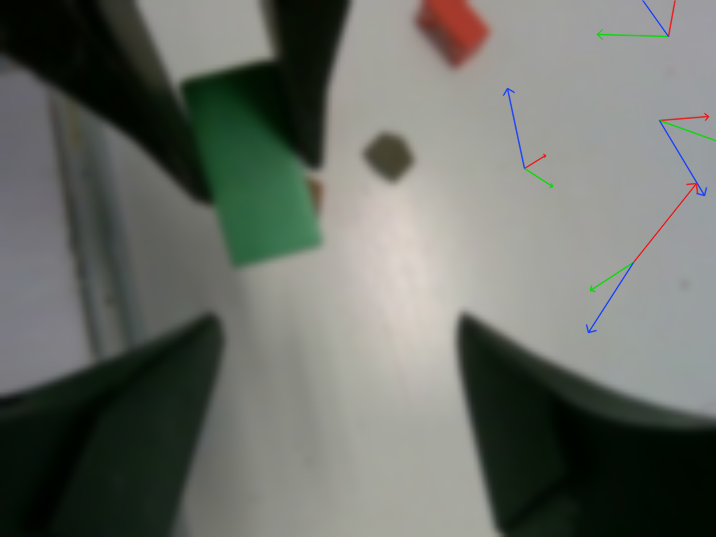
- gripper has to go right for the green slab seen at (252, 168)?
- no
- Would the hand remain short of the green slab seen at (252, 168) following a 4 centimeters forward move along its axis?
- no
